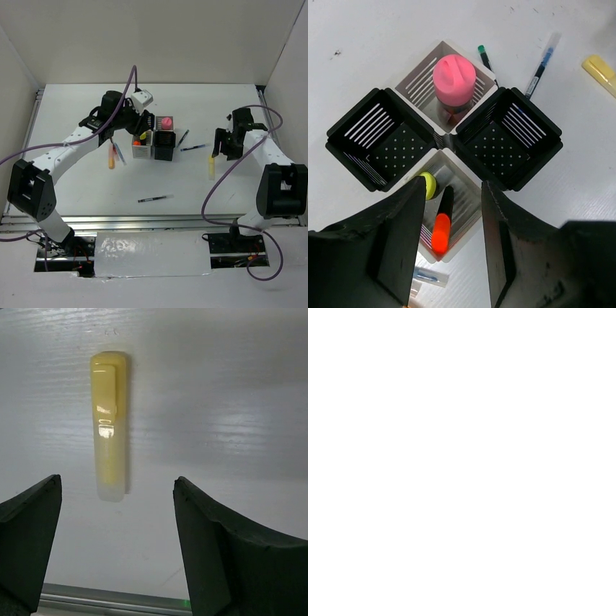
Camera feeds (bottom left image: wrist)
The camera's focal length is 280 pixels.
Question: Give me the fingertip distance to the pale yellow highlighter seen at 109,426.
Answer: About 6.0 cm from the pale yellow highlighter seen at 109,426.

